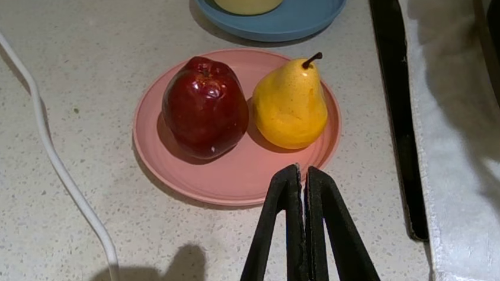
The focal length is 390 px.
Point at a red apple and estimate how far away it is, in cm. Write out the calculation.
Location: (204, 106)
Edge pixels: (177, 144), (235, 74)
Size in the image = √((235 - 177)² + (144 - 74)²) = 91 px
Physical size ≈ 7.8 cm
Depth = focal length · physical size / size in the image = 390 · 7.8 / 91 = 33.4 cm
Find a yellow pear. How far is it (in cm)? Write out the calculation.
Location: (289, 103)
Edge pixels: (284, 63), (294, 149)
Size in the image = √((294 - 284)² + (149 - 63)²) = 87 px
Physical size ≈ 7.9 cm
Depth = focal length · physical size / size in the image = 390 · 7.9 / 87 = 35.4 cm
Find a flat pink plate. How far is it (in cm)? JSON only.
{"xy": [236, 174], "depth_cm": 36.2}
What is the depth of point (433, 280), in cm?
31.8
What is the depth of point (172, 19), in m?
0.490
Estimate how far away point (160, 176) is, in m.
0.340
